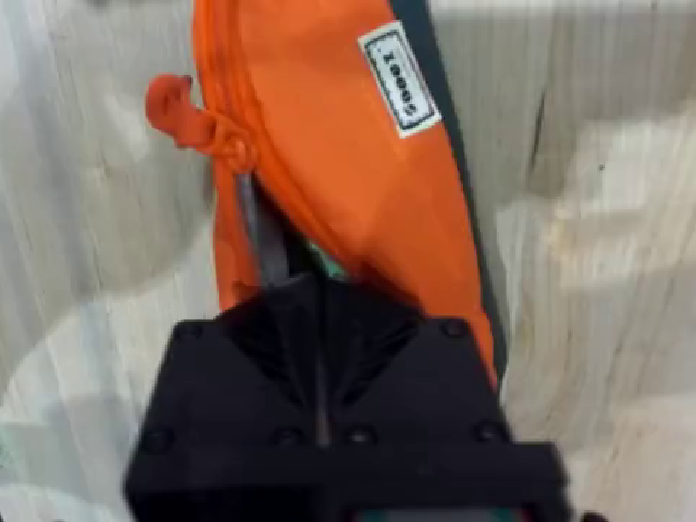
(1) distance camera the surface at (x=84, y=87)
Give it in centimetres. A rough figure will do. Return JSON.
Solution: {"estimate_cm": 25}
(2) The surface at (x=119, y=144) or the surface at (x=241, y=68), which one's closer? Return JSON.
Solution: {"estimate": "surface at (x=241, y=68)"}
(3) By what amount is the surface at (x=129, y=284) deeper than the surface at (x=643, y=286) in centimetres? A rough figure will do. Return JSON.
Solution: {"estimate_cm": 6}
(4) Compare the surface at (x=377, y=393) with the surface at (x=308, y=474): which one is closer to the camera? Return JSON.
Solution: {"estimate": "surface at (x=308, y=474)"}
